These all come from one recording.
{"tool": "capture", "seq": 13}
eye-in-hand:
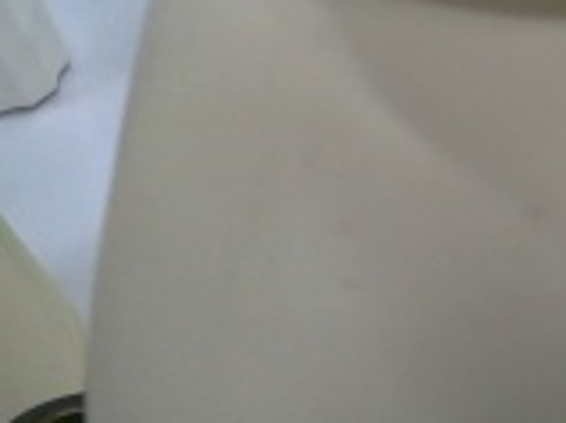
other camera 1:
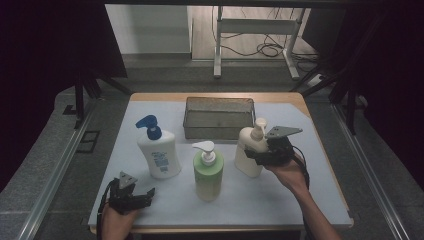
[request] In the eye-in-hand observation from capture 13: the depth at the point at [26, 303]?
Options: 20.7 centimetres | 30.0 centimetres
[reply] 20.7 centimetres
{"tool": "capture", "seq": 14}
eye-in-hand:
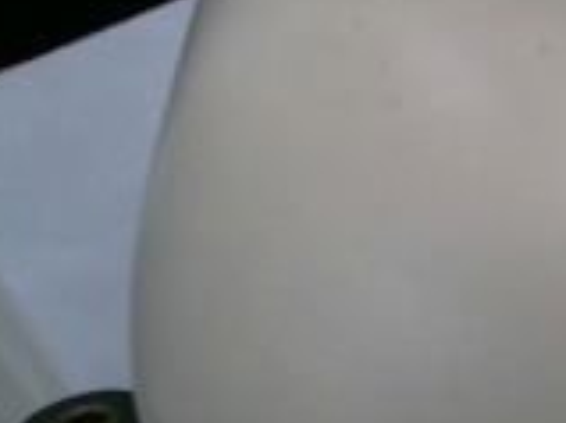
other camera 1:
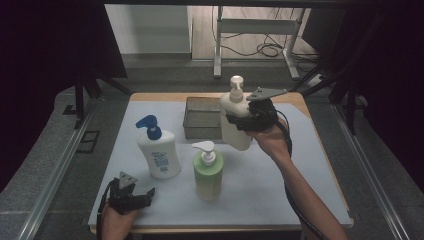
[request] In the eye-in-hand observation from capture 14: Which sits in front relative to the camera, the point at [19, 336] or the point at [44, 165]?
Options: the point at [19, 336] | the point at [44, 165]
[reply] the point at [19, 336]
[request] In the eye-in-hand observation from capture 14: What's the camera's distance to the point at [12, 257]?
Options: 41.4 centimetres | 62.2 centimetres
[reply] 41.4 centimetres
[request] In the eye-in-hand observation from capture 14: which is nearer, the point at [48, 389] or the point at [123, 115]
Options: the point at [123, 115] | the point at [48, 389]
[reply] the point at [48, 389]
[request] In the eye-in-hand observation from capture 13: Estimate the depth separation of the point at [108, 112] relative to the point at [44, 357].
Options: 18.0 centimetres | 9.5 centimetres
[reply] 9.5 centimetres
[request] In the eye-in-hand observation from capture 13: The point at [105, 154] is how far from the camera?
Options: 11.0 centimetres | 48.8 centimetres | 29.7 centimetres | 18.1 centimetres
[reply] 29.7 centimetres
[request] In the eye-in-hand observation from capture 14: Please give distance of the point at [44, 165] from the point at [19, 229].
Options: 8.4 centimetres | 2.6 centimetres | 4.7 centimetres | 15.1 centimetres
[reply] 4.7 centimetres
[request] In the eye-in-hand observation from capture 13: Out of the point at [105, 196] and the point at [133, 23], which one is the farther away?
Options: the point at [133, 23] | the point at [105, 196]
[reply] the point at [133, 23]
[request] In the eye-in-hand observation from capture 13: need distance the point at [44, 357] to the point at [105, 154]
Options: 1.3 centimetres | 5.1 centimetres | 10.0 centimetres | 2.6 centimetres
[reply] 10.0 centimetres
